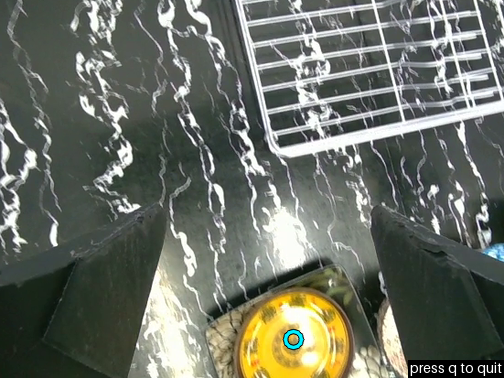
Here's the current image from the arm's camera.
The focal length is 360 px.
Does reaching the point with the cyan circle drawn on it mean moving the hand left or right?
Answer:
right
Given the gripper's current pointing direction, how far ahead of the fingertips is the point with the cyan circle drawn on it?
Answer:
~0.036 m
